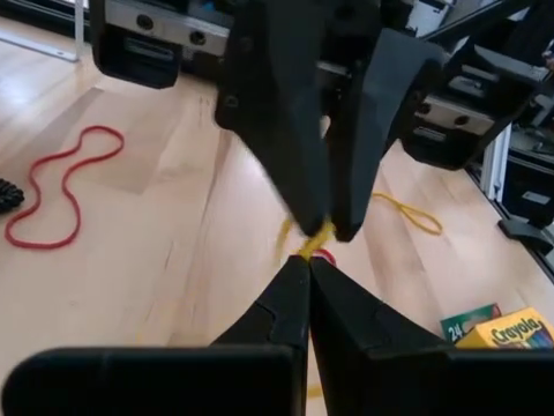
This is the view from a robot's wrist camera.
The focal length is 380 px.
Let me know the depth of the point at (97, 149). Round it. Roughly 30 cm from the viewpoint.
Depth reading at the point at (147, 62)? Round it. Estimated at 16 cm.
What's the z-distance of the point at (244, 46) from the camera? Round it. About 13 cm from the camera.
Looking at this photo, is the point at (30, 22) or the point at (268, 246) farther from where the picture was taken? the point at (30, 22)
What distance is the point at (457, 22) from the camera at? Round it. Roughly 45 cm.
In this picture, how far from the camera is the point at (405, 170)? Round it. Looks like 45 cm.
Estimate the distance that separates the point at (147, 62) and the point at (457, 22). Round it. Estimated: 43 cm.
Determine the distance from the point at (405, 170) to the point at (268, 246). Round it. 26 cm or so.
